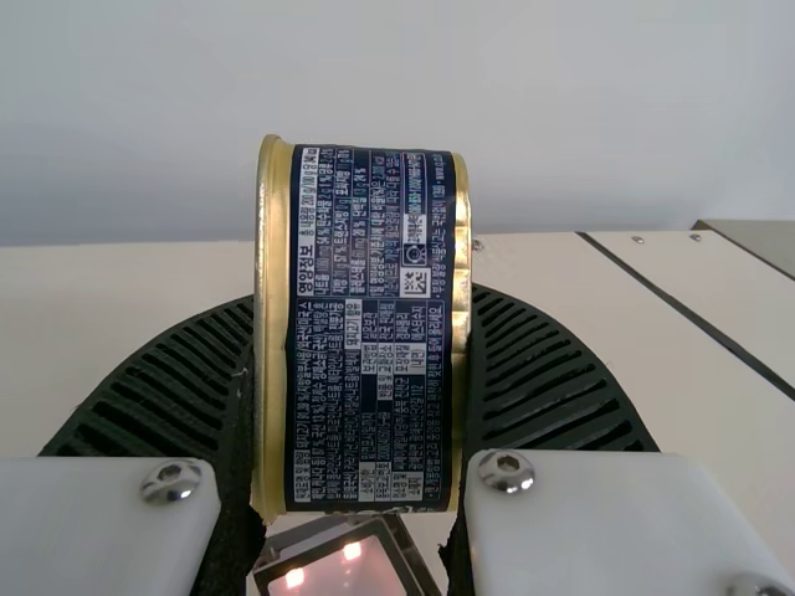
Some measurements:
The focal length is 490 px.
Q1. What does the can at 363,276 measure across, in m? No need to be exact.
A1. 0.05 m

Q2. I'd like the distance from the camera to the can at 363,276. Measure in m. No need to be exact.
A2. 0.10 m

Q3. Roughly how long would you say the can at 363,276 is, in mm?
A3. 79 mm

